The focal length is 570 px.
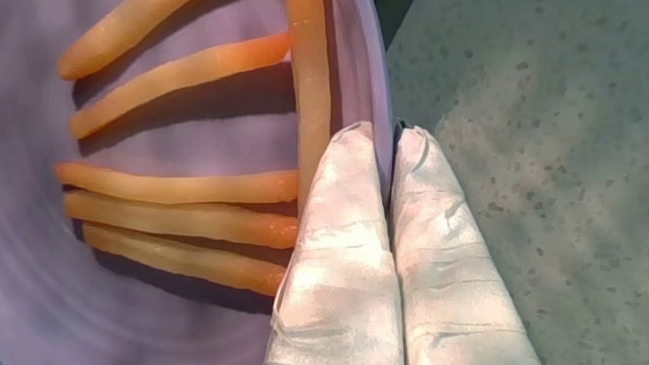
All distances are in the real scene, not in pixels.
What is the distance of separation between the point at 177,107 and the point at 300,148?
0.161ft

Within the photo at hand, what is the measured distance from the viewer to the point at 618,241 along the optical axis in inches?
7.90

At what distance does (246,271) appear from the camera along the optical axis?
0.538ft

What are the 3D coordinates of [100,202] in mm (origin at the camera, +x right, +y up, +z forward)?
(-73, -6, 185)

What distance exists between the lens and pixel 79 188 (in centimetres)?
19.4

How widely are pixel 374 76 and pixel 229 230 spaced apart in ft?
0.223

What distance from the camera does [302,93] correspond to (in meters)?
0.139

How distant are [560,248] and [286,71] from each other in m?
0.126

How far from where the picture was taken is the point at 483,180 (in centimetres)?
21.7

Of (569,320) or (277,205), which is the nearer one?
(277,205)

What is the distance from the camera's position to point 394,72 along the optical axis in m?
0.222

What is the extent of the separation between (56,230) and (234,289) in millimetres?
72

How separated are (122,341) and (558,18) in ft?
0.595

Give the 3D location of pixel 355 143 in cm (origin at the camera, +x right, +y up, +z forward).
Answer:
(0.6, 0.8, 11.5)

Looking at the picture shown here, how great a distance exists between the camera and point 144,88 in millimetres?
171

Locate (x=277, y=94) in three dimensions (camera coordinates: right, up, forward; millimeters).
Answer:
(-13, 24, 154)

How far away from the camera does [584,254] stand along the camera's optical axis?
8.16 inches

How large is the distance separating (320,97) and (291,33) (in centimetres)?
1.7

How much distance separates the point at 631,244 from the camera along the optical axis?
7.83 inches
